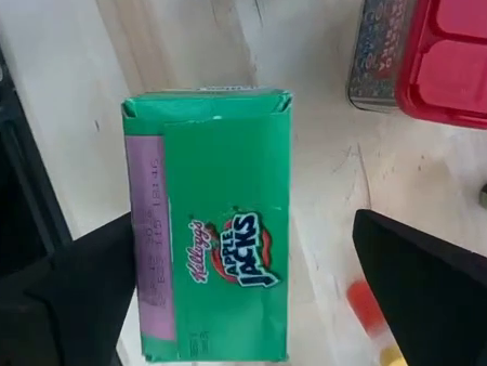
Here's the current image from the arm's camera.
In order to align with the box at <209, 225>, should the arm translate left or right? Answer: Left
